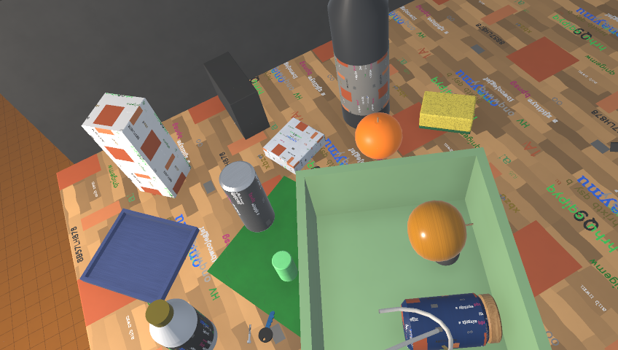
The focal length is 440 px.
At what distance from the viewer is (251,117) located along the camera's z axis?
795 millimetres

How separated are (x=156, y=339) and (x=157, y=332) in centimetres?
1.4

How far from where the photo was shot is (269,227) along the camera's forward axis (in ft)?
2.333

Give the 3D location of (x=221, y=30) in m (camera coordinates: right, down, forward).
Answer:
(-0.191, -0.315, 0.950)

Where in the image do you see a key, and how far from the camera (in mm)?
(267, 329), 621 mm

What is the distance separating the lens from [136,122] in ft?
2.141

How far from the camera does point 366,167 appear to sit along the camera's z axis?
1.990 feet

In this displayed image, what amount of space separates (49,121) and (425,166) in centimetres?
77.6

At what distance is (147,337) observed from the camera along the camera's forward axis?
646 mm

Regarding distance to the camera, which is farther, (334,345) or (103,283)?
(103,283)

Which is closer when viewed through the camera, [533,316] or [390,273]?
[533,316]

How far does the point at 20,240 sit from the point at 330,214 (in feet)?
4.958

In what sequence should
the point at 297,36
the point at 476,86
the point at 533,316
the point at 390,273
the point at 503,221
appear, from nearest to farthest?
1. the point at 533,316
2. the point at 503,221
3. the point at 390,273
4. the point at 476,86
5. the point at 297,36

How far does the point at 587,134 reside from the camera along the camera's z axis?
28.27 inches

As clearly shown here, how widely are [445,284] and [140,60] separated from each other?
73.5 cm

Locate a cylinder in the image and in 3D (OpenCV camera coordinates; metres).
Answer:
[285, 265], at (-0.034, 0.129, 0.620)

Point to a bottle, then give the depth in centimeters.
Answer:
(180,326), 53.9 centimeters

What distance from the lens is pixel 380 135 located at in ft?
2.299

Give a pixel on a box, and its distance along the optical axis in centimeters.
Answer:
(237, 95), 76.1 centimeters

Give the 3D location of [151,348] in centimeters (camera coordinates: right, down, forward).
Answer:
(-22.9, 25.2, 63.6)

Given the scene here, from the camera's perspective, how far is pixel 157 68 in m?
0.942
